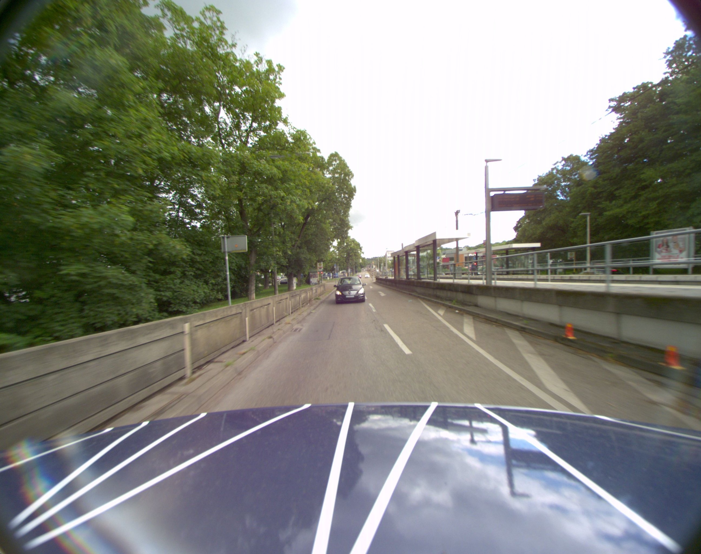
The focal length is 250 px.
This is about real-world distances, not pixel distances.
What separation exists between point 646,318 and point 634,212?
78.4 feet

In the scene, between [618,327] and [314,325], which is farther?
[314,325]

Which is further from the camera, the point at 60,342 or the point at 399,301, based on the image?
the point at 399,301

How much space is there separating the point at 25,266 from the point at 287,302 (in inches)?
246

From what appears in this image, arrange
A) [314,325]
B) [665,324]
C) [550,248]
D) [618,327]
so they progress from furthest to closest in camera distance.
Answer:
[550,248] > [314,325] > [618,327] > [665,324]

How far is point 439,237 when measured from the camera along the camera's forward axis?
12819 mm

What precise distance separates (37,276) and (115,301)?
1.38 m

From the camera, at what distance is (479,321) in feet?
25.8

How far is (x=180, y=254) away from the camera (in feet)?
19.4

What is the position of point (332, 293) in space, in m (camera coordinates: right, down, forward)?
(-1.94, 1.39, 24.60)

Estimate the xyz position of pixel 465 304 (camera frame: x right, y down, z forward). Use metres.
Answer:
(4.62, 1.01, 10.03)

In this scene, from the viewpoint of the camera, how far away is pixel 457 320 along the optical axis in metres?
8.53

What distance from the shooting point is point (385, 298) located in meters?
17.4

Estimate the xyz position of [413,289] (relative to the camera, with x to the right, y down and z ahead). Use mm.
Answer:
(4606, 698, 18386)

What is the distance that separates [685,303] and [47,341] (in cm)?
1201

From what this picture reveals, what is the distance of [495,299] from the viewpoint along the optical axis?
769cm

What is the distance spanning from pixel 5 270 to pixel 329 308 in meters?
10.6

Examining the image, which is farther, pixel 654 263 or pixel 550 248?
pixel 550 248

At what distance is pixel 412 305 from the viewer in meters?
13.3

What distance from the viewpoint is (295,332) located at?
7926mm

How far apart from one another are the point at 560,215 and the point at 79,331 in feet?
133

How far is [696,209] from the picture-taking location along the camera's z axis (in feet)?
55.2

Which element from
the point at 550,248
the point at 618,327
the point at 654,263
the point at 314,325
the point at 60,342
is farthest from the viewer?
the point at 550,248
